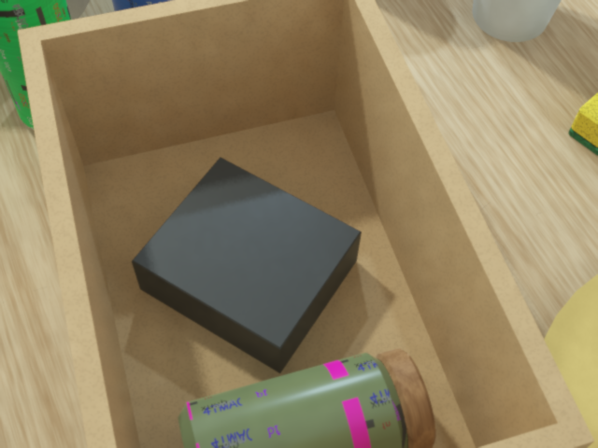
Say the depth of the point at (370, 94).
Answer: Its depth is about 19.1 inches.
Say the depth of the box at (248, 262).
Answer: Its depth is about 18.5 inches.
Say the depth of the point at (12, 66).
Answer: Its depth is about 19.9 inches.
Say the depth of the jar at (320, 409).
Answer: Its depth is about 15.7 inches.
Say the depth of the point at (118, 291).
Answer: Its depth is about 19.6 inches.
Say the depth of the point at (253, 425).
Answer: Its depth is about 15.5 inches.
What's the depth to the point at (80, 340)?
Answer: The point at (80, 340) sits about 14.0 inches away.
